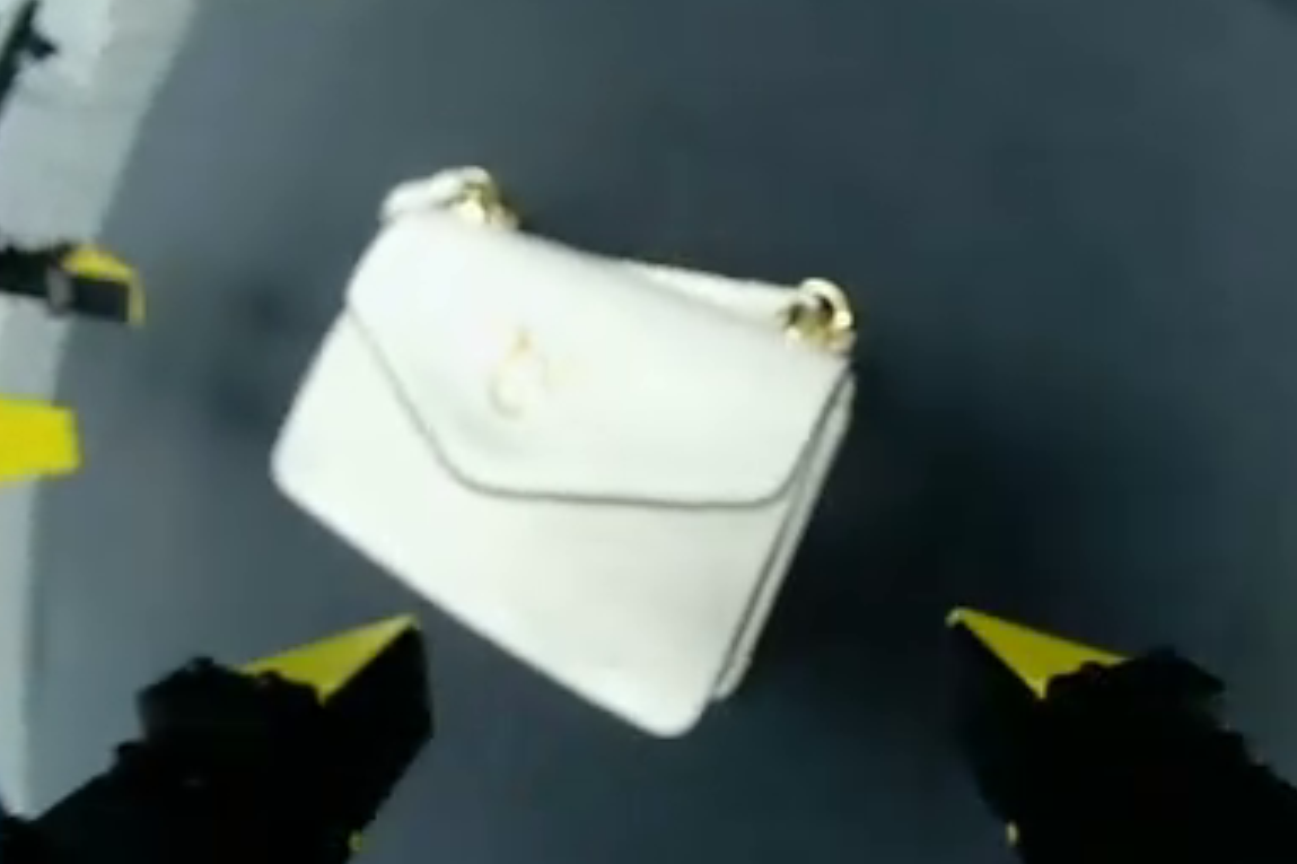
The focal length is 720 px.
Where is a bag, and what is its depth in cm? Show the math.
Location: (560, 455)
Edge pixels: (477, 633), (636, 262)
Apparent span = √((636 - 477)² + (633 - 262)²) = 404 px
Actual span ≈ 13.8 cm
Distance = focal length · actual span / apparent span = 720 · 13.8 / 404 = 24.6 cm
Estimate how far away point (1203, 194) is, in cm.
22.9
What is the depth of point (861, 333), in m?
0.27
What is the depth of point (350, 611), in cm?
31.4
